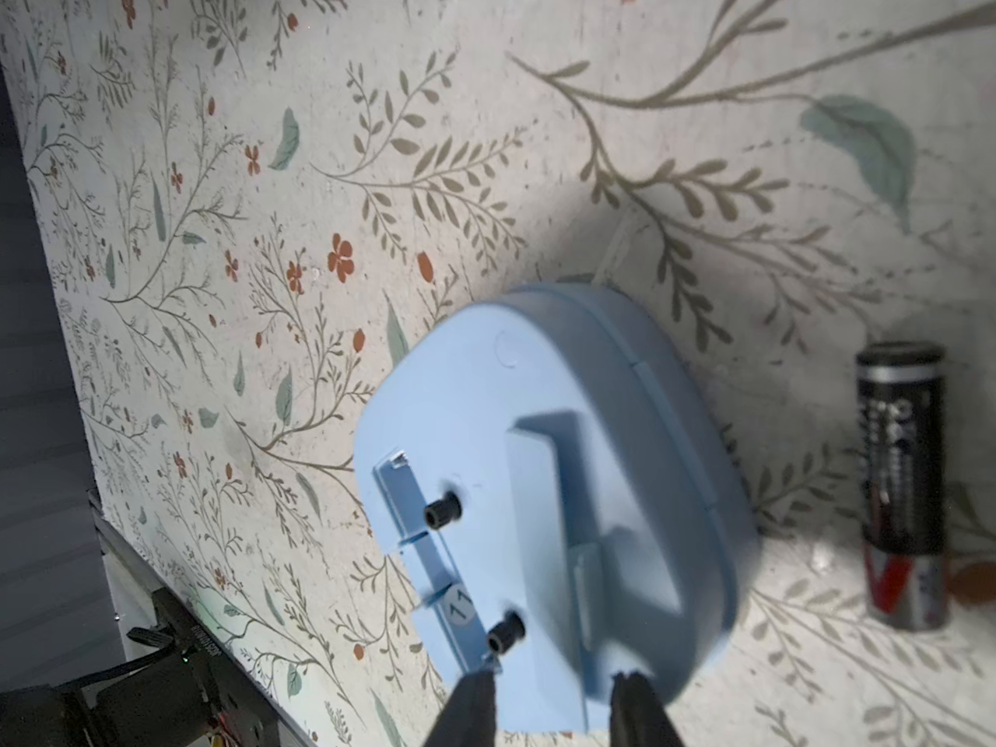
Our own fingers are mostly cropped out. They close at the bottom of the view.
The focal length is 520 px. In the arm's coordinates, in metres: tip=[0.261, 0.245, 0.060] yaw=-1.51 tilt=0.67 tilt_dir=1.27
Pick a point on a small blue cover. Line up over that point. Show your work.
Small blue cover: pixel (541, 409)
Spot straight below the gripper: (592, 666)
Offset right in the image ~ -0.014 m
Offset up in the image ~ 0.047 m
Image right, in the arm's axes = (cos(yaw), sin(yaw)) = (cos(-1.51), sin(-1.51)) = (0.061, -0.998)
Image up, in the arm's axes = (-sin(yaw), cos(yaw)) = (0.998, 0.061)
Move = offset right * image right + offset up * image up = -0.014 * (0.061, -0.998) + 0.047 * (0.998, 0.061) = (0.046, 0.017) m
Target = tip + move = (0.261, 0.245) + (0.046, 0.017) = (0.307, 0.262) m
Distance to move = sqrt(0.046**2 + 0.017**2) = 0.049 m
Lined up before moving (within 0.02 m)? 0.049 >= 0.02, so no
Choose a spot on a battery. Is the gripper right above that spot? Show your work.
Battery: pixel (899, 367)
Spot straight below the gripper: (592, 666)
Offset right in the image ~ 0.042 m
Offset up in the image ~ 0.057 m
Image right, in the arm's axes = (cos(yaw), sin(yaw)) = (cos(-1.51), sin(-1.51)) = (0.061, -0.998)
Image up, in the arm's axes = (-sin(yaw), cos(yaw)) = (0.998, 0.061)
Move = offset right * image right + offset up * image up = 0.042 * (0.061, -0.998) + 0.057 * (0.998, 0.061) = (0.059, -0.038) m
Target = tip + move = (0.261, 0.245) + (0.059, -0.038) = (0.320, 0.207) m
Distance to move = sqrt(0.059**2 + (-0.038)**2) = 0.070 m
Lined up (within 0.02 m)? 0.070 >= 0.02, so no
